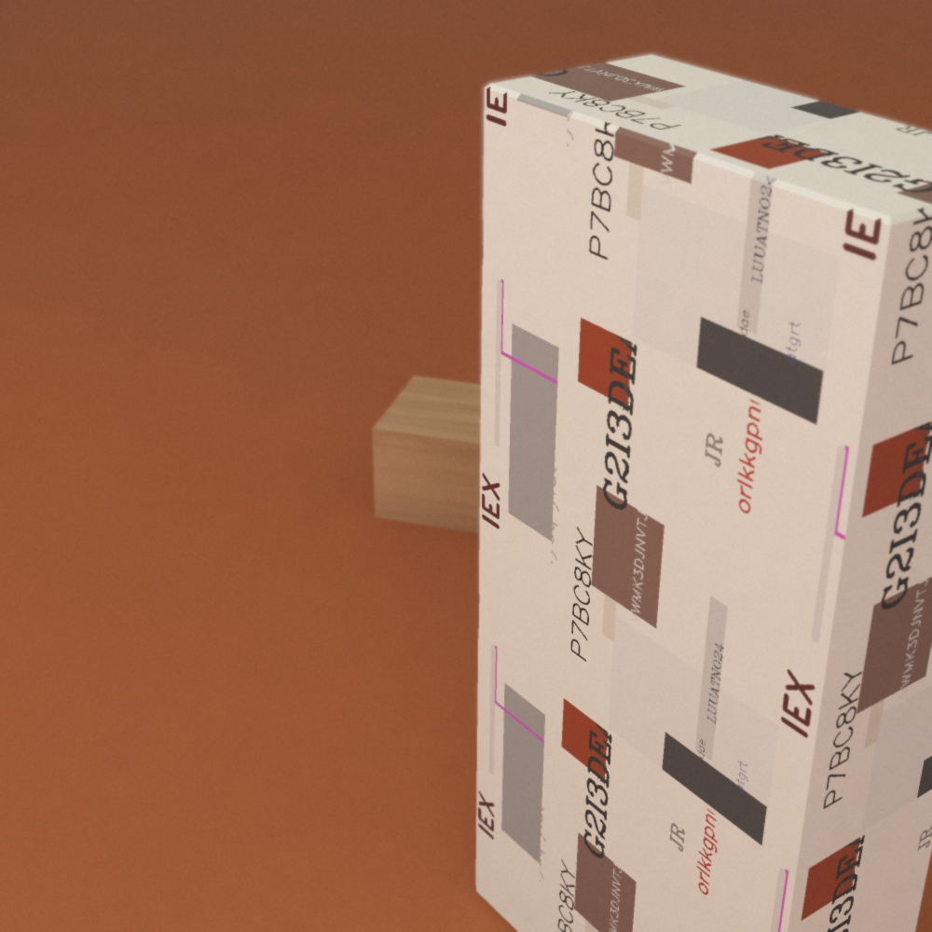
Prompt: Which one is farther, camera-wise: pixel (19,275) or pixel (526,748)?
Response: pixel (19,275)

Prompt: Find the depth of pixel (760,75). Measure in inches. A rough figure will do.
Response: 40 inches

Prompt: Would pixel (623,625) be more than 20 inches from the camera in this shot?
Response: no

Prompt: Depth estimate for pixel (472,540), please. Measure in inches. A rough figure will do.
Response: 19 inches

